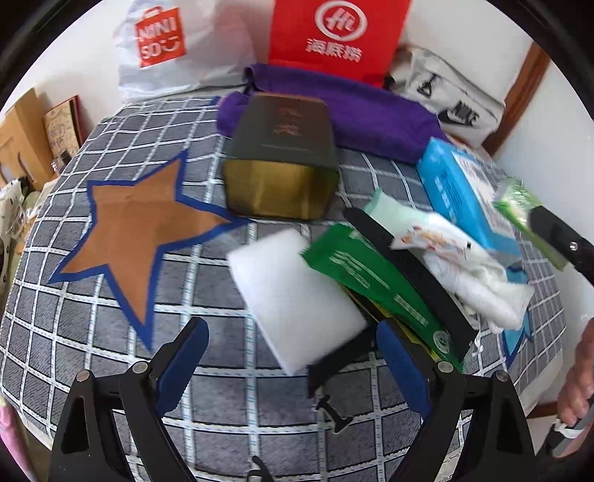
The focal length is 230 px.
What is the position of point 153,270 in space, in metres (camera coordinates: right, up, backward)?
(-0.104, -0.009, -0.147)

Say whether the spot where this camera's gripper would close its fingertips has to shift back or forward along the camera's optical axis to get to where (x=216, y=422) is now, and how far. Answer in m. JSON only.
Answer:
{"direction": "back", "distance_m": 0.021}

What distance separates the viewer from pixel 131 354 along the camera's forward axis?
0.12 metres

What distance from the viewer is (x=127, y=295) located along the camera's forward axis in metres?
0.14

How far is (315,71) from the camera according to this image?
309 mm

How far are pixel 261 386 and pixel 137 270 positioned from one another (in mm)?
123

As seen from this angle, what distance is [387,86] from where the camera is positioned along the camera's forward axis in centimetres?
35.8

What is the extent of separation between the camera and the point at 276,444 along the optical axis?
4.25 inches

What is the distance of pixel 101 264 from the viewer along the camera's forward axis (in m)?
0.14

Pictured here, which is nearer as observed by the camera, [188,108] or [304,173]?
[304,173]

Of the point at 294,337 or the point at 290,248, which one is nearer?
the point at 294,337

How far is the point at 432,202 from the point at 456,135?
34.5cm

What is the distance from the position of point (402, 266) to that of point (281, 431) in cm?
13.0

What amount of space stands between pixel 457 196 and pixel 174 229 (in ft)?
0.88

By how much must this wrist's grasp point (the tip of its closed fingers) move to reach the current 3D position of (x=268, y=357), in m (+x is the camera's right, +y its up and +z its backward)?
(-0.015, -0.028, -0.004)

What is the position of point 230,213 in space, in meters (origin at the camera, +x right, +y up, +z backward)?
(-0.052, 0.037, -0.182)

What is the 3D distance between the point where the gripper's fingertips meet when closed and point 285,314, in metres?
0.02

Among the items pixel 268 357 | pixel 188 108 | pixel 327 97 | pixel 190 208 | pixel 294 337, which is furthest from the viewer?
pixel 327 97

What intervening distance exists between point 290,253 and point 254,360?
7.1 centimetres

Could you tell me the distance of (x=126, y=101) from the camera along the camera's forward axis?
26.1 centimetres

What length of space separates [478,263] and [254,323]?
163 millimetres

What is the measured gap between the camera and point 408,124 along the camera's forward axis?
0.32m

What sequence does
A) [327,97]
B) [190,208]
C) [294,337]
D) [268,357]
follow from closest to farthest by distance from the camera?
[294,337] < [268,357] < [190,208] < [327,97]

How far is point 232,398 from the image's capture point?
0.390ft

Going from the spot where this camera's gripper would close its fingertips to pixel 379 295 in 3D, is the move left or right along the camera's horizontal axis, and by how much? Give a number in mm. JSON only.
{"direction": "right", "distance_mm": 48}

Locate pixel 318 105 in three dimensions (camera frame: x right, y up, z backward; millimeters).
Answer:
(24, 146, -183)

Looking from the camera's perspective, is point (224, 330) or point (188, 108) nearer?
point (224, 330)
